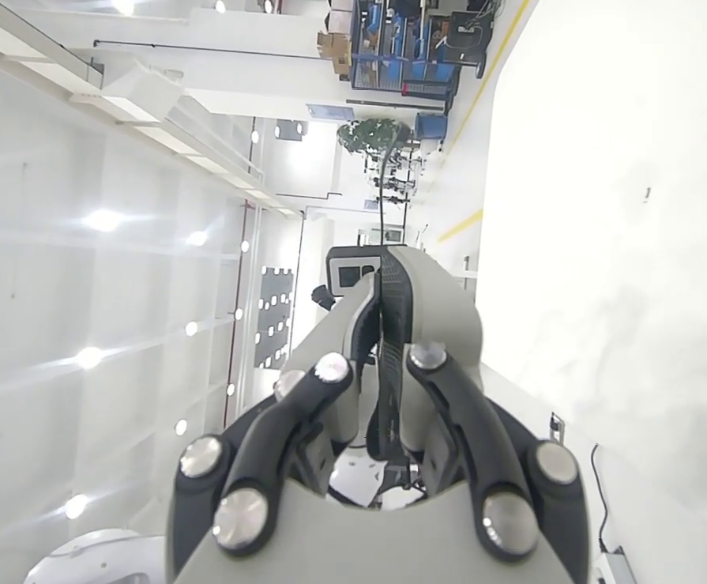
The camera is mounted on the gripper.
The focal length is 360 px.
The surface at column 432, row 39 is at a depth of 358.3 cm.
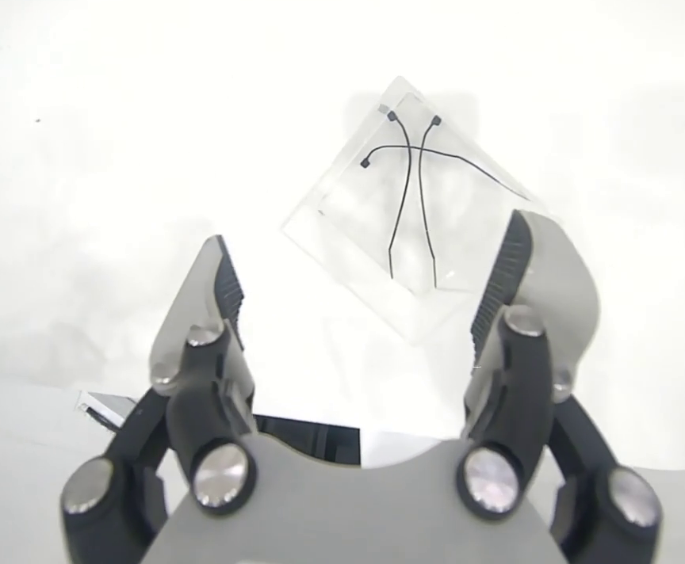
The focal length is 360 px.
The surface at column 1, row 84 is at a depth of 22.7 cm.
